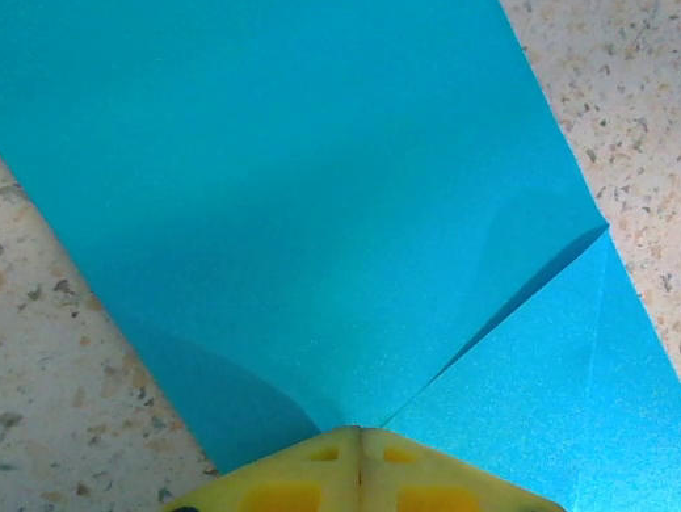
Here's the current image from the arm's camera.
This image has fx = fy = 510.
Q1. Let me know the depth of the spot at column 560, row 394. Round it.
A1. 11 cm

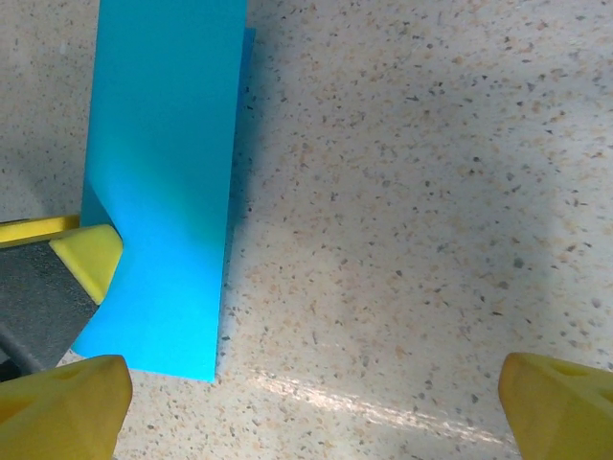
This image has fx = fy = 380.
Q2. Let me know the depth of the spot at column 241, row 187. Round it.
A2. 20 cm

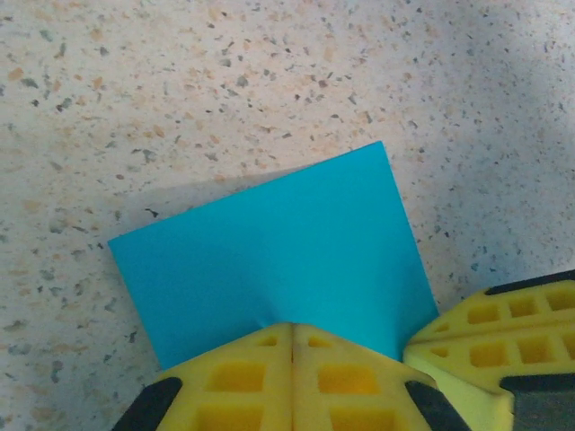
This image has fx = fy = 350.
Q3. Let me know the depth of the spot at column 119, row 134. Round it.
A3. 9 cm

